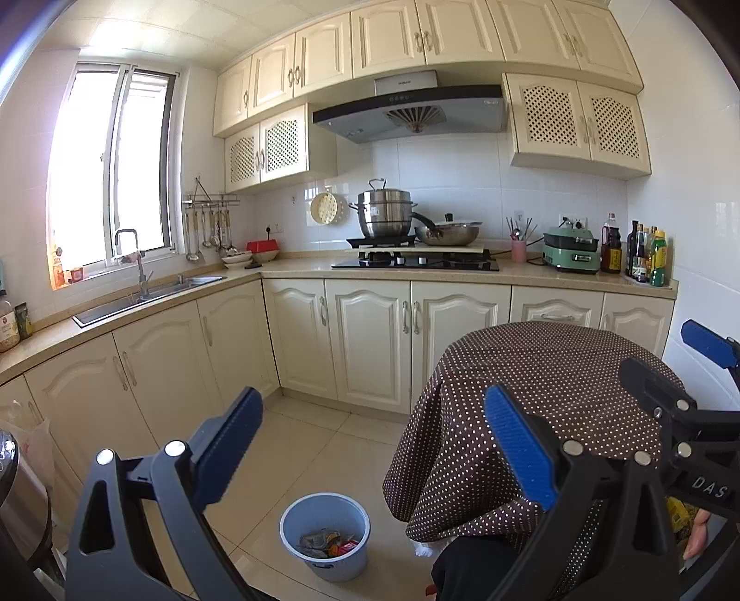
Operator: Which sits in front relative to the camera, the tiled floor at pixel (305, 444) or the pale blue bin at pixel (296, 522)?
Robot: the pale blue bin
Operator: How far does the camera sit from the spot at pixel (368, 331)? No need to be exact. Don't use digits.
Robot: one hundred twenty-six centimetres
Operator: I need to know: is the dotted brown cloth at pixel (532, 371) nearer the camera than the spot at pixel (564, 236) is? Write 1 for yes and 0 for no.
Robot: 1
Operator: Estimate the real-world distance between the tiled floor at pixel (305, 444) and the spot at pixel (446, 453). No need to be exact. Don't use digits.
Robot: one hundred three centimetres
